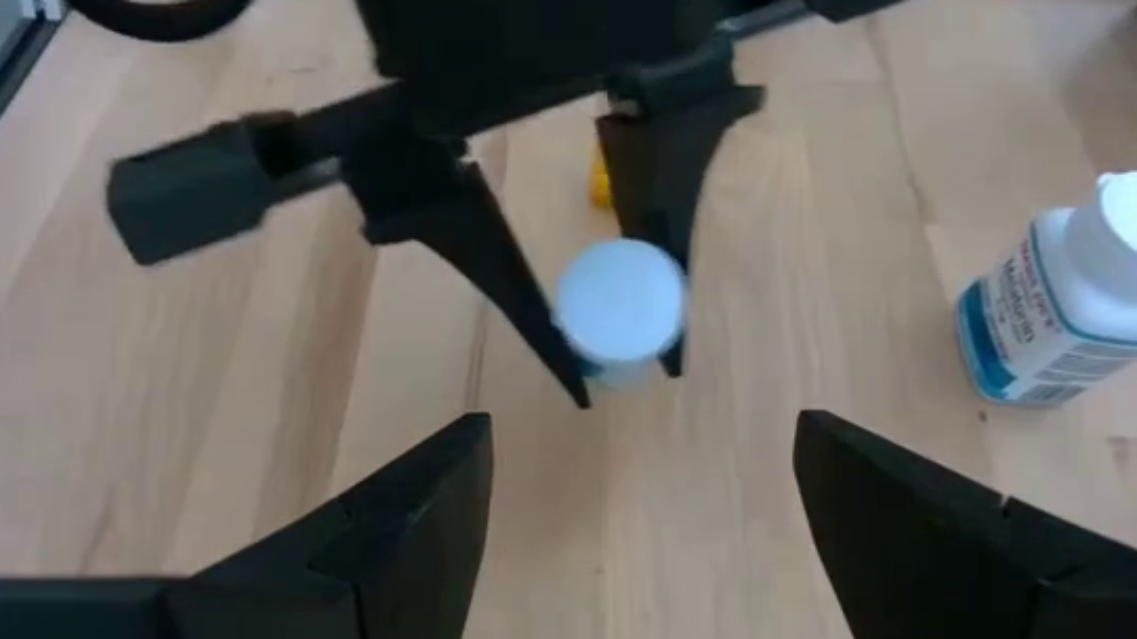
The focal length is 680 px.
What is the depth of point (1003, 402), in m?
0.256
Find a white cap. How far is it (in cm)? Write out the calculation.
Location: (623, 282)
Edge pixels: (555, 302), (684, 302)
Apparent size = 684 - 555 = 129 px
True size ≈ 2.6 cm
Depth = focal length × true size / apparent size = 680 × 2.6 / 129 = 13.7 cm
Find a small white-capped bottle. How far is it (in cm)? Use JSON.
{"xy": [1075, 307], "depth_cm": 21.3}
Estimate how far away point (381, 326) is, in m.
0.261
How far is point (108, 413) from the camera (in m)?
0.239
